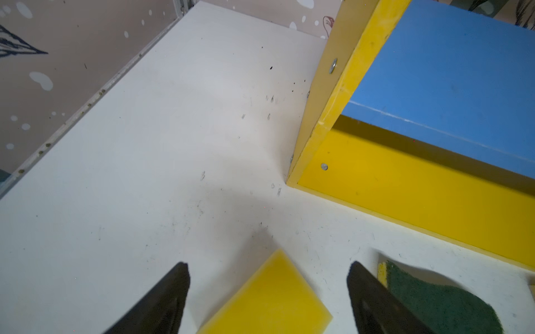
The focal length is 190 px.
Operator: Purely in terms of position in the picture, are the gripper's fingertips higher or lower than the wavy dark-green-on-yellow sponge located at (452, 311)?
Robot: higher
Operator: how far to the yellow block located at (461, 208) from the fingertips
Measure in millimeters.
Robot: 302
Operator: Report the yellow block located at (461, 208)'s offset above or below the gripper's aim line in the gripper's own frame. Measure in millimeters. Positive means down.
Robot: 75
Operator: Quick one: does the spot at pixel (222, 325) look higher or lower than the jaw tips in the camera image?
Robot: lower
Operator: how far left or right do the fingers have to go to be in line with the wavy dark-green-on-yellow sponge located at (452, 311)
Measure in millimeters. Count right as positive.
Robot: 183
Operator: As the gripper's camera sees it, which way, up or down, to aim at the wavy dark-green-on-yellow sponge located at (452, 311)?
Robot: down
